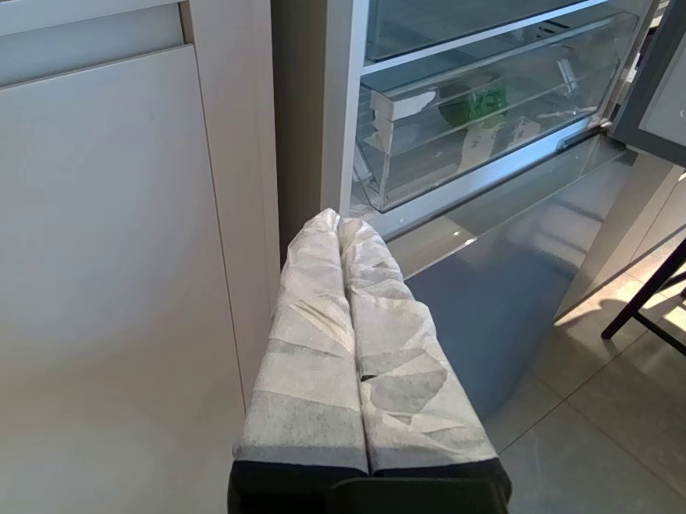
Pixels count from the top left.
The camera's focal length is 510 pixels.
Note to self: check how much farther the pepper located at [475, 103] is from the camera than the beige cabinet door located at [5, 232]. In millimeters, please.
276
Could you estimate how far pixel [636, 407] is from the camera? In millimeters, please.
1443
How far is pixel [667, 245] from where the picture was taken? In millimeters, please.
1911
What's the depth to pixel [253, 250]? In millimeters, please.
549
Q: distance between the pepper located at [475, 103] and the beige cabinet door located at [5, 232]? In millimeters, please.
520
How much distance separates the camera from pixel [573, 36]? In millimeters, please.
716
